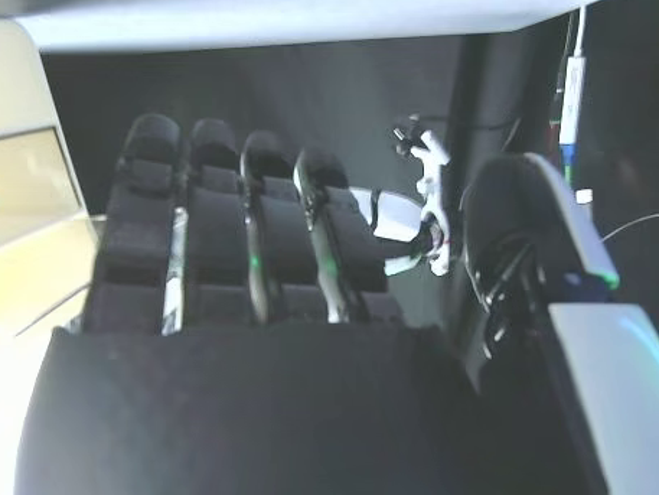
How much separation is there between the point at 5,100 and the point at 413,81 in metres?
0.605

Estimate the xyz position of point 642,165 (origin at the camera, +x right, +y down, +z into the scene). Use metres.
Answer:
(0.568, -0.152, 0.781)

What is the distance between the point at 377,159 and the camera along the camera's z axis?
2.591 feet

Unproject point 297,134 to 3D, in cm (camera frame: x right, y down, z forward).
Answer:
(-5.2, -18.8, 79.0)

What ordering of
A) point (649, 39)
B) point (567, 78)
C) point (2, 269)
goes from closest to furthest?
point (2, 269)
point (567, 78)
point (649, 39)

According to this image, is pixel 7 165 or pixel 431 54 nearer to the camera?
pixel 7 165

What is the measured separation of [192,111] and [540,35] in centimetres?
57.3

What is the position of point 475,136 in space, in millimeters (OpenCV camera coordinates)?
(244, -187, 761)

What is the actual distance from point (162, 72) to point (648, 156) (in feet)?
2.804

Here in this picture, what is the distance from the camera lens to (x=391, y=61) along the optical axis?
735 millimetres

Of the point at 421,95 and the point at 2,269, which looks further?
the point at 421,95

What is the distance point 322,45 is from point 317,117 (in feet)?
0.363

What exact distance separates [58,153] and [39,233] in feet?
0.164

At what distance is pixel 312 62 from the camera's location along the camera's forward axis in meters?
0.750

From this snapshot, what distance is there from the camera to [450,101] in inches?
29.41

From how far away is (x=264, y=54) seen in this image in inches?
29.72

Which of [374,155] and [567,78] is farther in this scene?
[374,155]

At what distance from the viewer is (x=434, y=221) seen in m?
0.479

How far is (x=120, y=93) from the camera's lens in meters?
0.795

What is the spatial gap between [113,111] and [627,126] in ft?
2.910

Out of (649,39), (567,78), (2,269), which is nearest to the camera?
(2,269)

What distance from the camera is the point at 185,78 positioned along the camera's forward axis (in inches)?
30.67

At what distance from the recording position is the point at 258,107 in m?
0.781
